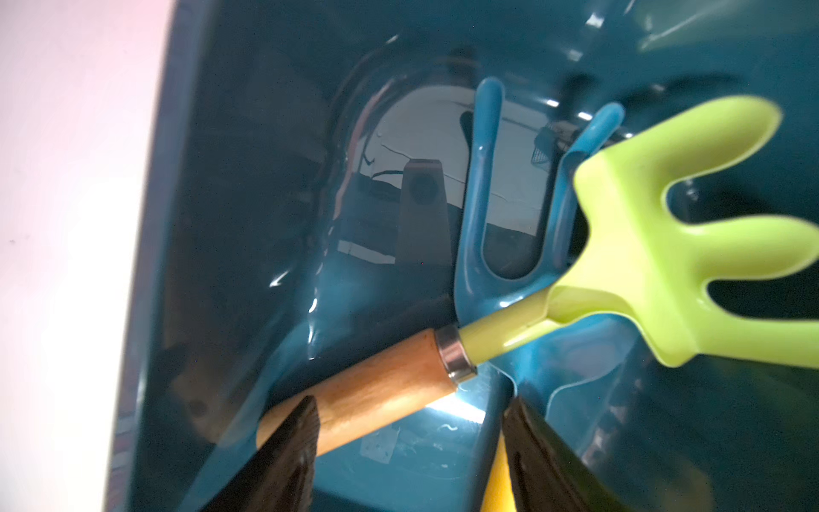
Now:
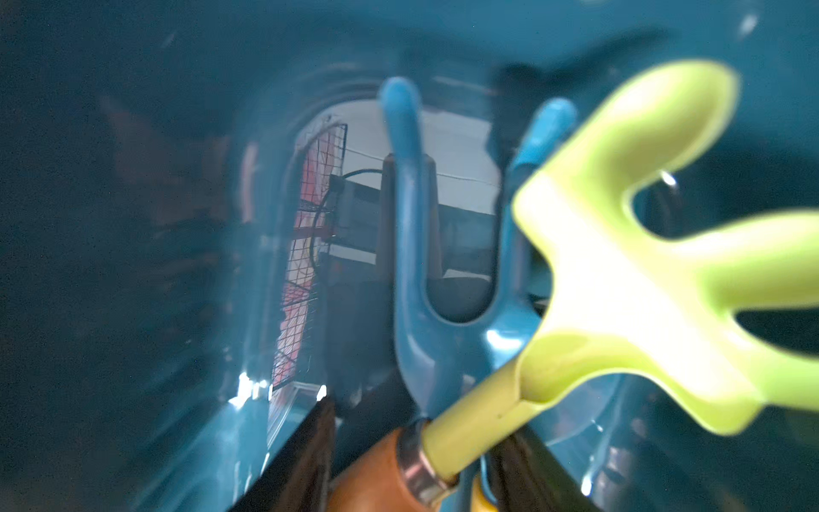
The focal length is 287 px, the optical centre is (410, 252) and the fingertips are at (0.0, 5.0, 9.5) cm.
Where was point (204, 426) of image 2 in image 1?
[291, 329]
